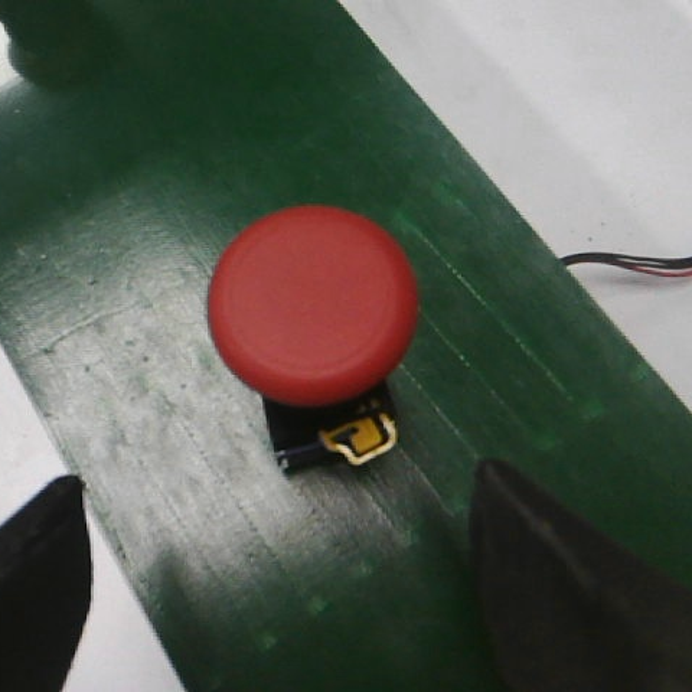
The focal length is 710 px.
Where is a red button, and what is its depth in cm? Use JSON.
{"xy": [312, 296], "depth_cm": 11.7}
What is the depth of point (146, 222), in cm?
21.5
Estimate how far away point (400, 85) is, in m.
0.224
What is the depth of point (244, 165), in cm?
22.0
